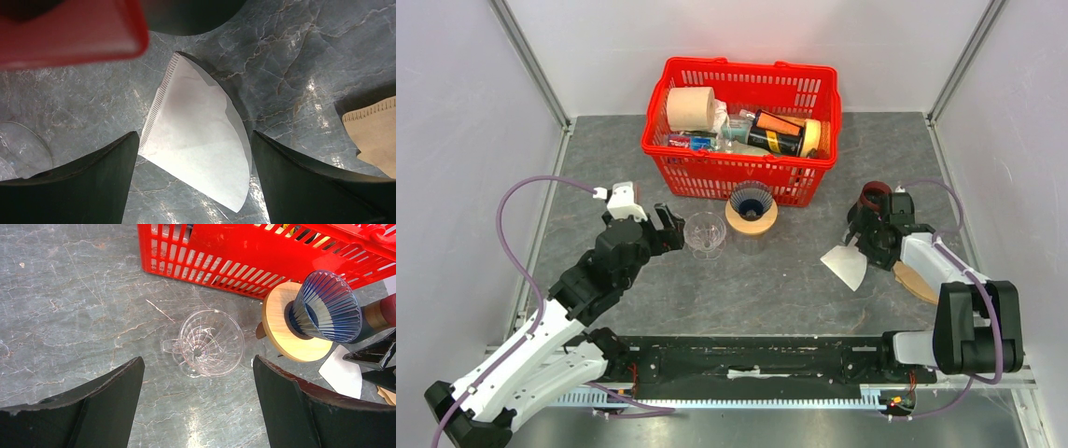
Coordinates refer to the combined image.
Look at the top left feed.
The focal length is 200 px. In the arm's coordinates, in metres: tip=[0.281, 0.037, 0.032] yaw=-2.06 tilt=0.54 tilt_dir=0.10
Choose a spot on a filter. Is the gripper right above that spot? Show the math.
Filter: at (196, 135)
Going straight down, the gripper lands at: (200, 127)
Error right in the picture ~ -0.003 m
Error up in the picture ~ -0.009 m
Picture right, in the arm's axes = (cos(yaw), sin(yaw)) = (cos(-2.06), sin(-2.06)) = (-0.470, -0.883)
Picture up, in the arm's axes = (-sin(yaw), cos(yaw)) = (0.883, -0.470)
Move = error right * picture right + error up * picture up = -0.003 * (-0.470, -0.883) + (-0.009) * (0.883, -0.470) = (-0.007, 0.007) m
Goal = tip + move = (0.281, 0.037) + (-0.007, 0.007) = (0.274, 0.044) m
Distance to move = sqrt((-0.007)**2 + 0.007**2) = 0.010 m
Lined up (within 0.02 m)? 0.010 < 0.02, so yes
